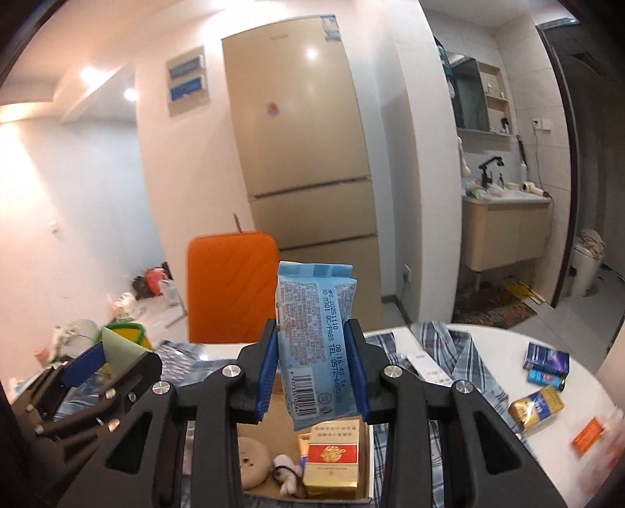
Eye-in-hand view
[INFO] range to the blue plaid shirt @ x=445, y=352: 33.6 cm
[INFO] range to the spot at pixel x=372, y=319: 118.8 cm
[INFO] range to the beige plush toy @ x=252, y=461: 21.2 cm
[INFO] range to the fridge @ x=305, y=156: 88.7 cm
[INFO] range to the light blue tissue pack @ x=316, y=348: 9.7 cm
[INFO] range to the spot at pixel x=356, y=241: 102.4 cm
